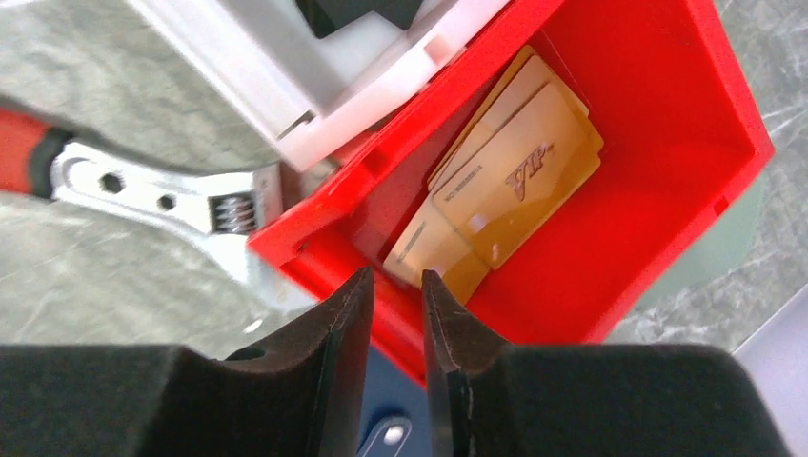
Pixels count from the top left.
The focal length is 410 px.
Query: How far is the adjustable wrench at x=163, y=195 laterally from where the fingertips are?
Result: Left: 9.8cm
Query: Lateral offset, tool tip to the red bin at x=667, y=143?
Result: Right: 12.7cm
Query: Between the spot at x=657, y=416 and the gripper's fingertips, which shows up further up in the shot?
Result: The gripper's fingertips
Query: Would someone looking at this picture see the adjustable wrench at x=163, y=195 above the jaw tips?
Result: Yes
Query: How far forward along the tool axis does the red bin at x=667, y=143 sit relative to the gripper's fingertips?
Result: Approx. 7.4cm
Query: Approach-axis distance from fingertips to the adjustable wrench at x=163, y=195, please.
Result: Approx. 3.7cm
